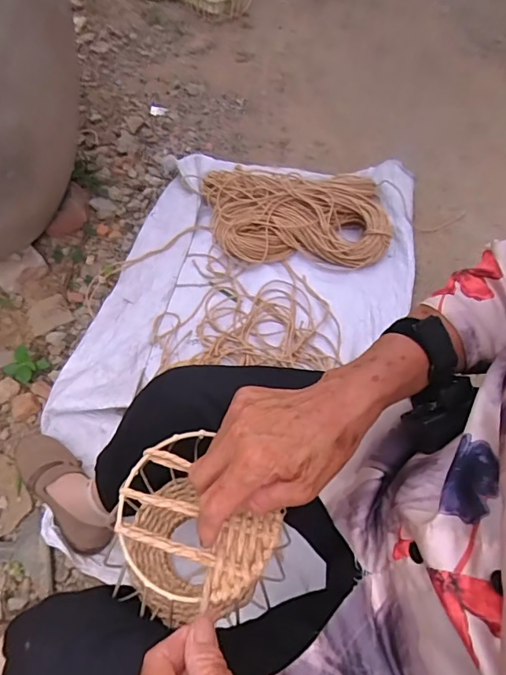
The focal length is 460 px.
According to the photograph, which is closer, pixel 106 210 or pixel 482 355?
pixel 482 355

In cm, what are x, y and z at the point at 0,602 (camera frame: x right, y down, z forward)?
(-42.0, 43.9, 78.3)

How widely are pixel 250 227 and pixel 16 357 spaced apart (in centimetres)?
64.4

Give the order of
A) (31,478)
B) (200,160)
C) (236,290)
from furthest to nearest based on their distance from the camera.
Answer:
(200,160) → (236,290) → (31,478)

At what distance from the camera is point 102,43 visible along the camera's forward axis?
204.2cm

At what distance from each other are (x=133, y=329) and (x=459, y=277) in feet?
2.74

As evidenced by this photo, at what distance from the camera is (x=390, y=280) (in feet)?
3.77

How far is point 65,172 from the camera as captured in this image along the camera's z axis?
53.81 inches

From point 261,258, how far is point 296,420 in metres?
0.92

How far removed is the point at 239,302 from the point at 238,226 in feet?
0.69

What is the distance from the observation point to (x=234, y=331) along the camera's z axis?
1.08m

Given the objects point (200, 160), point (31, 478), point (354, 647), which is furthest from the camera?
point (200, 160)

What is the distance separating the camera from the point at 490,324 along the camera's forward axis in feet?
1.19

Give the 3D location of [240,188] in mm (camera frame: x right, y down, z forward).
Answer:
(-37, -425, 1307)

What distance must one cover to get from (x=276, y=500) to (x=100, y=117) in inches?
68.13

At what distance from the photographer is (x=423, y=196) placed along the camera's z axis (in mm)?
1392

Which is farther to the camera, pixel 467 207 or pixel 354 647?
pixel 467 207

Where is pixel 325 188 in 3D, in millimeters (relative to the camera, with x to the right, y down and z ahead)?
(204, -420, 1290)

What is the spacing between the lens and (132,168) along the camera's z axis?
1.47 meters

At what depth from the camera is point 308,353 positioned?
3.404 ft

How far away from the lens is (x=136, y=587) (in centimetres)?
48.6

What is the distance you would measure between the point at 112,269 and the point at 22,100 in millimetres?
432

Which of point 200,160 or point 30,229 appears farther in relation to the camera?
point 200,160
